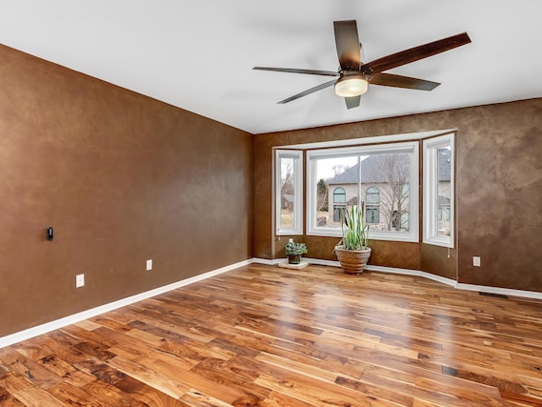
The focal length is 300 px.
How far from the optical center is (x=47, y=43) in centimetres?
235

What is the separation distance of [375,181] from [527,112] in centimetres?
210

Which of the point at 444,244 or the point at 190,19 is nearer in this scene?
the point at 190,19

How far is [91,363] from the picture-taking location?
2106 millimetres

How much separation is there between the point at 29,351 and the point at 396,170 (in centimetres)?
511

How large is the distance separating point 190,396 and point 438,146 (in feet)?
14.7

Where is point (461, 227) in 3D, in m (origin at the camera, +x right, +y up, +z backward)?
(2.51, -0.31, -4.02)

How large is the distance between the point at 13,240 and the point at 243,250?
3360 mm

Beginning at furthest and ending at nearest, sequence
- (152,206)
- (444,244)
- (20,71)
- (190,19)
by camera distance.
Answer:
1. (444,244)
2. (152,206)
3. (20,71)
4. (190,19)

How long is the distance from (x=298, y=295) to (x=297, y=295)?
36 mm

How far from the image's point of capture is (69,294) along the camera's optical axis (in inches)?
110

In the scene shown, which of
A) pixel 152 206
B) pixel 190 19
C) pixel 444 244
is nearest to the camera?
pixel 190 19

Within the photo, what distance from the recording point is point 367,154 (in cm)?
517

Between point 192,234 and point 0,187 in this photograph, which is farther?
point 192,234

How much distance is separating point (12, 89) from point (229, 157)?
291 cm

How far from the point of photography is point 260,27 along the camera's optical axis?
214cm

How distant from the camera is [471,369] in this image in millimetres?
2091

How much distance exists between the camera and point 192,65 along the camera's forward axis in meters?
2.75

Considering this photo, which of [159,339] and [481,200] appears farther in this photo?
[481,200]

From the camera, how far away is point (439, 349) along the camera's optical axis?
7.75 feet

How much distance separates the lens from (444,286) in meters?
4.09

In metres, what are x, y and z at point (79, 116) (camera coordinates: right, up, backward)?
(-1.86, 0.84, -2.87)

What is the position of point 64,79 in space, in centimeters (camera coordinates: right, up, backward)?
(-193, 116, -275)
